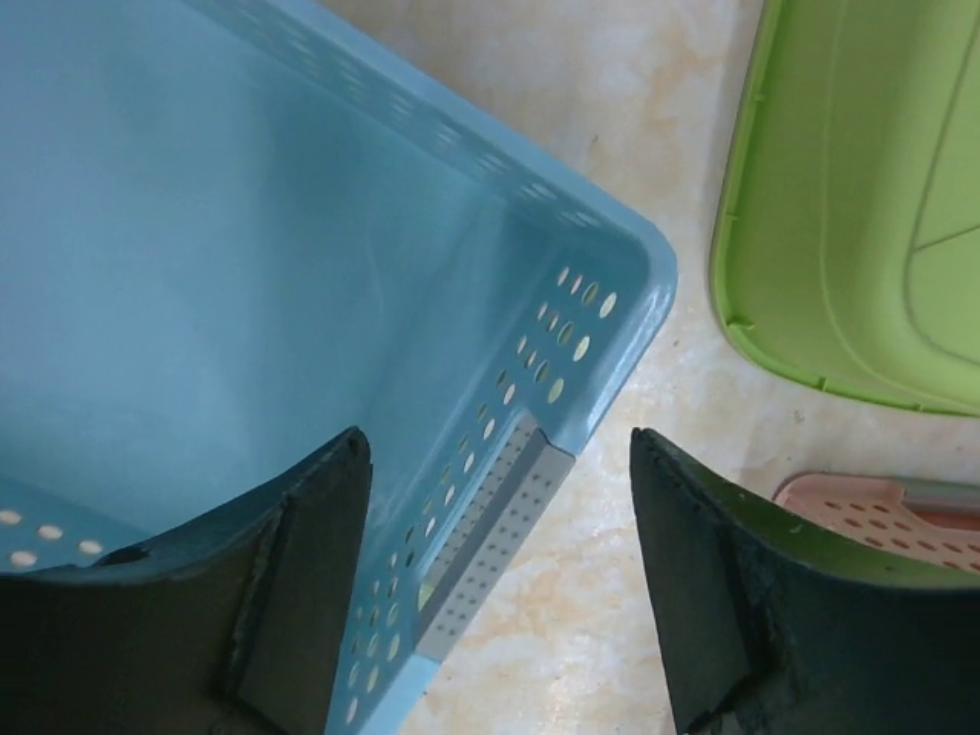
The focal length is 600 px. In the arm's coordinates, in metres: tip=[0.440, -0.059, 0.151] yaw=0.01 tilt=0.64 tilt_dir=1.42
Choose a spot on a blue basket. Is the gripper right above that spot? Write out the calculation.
Blue basket: pixel (506, 368)
Going straight down, the gripper lands at: (475, 357)
Offset right in the picture: about 0.010 m
Offset up in the picture: about 0.001 m
Picture right, in the arm's axes = (cos(yaw), sin(yaw)) = (cos(0.01), sin(0.01)) = (1.000, 0.010)
Picture up, in the arm's axes = (-sin(yaw), cos(yaw)) = (-0.010, 1.000)
Move = offset right * picture right + offset up * picture up = 0.010 * (1.000, 0.010) + 0.001 * (-0.010, 1.000) = (0.010, 0.001) m
Target = tip + move = (0.440, -0.059) + (0.010, 0.001) = (0.450, -0.058) m
Distance to move = sqrt(0.010^2 + 0.001^2) = 0.010 m
Lined up (within 0.02 m)? 0.010 < 0.02, so yes
